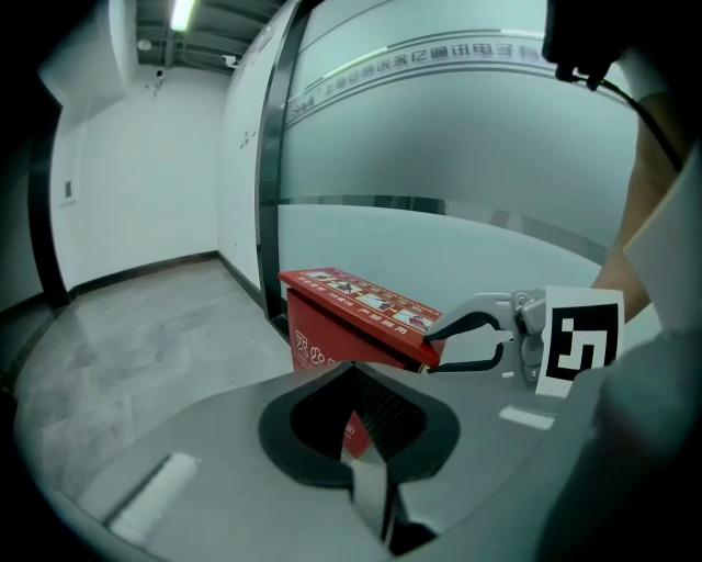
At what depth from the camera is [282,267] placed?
0.959 meters

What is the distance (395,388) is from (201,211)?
9.921 ft

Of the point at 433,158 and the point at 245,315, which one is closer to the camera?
the point at 433,158

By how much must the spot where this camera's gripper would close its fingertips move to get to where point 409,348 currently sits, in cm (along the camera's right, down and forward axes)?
(7.0, 3.5, 8.5)

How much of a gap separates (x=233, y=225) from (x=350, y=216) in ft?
4.443

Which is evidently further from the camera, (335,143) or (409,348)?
(335,143)

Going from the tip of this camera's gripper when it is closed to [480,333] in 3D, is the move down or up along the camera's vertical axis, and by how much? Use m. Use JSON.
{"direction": "down", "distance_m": 0.096}

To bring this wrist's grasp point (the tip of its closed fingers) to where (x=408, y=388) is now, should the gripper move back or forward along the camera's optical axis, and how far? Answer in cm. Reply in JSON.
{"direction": "back", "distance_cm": 4.1}

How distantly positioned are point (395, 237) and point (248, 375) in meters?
0.940

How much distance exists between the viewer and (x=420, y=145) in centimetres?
35.6

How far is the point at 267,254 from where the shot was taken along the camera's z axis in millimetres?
922

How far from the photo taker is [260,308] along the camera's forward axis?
122.3cm

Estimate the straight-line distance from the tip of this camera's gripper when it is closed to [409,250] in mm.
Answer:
411

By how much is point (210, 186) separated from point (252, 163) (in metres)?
1.799

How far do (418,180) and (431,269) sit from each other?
0.809 ft

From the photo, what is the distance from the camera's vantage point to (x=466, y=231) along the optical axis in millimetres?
349

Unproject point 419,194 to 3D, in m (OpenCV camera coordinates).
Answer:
(0.192, -0.227, 0.401)

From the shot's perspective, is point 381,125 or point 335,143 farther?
point 335,143

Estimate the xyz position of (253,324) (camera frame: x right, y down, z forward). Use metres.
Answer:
(-0.666, 0.324, 1.061)

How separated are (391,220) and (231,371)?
1.031 meters

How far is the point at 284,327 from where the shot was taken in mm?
1015

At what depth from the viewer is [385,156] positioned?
1.399 feet

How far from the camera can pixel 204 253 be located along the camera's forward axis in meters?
2.102

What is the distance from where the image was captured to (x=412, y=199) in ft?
1.363

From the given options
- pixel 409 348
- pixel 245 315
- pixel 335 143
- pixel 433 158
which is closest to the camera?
pixel 409 348

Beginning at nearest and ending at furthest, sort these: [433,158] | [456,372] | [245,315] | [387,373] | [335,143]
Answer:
[387,373], [456,372], [433,158], [335,143], [245,315]

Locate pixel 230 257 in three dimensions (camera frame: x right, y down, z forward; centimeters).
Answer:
(-130.0, -23.6, 161.2)
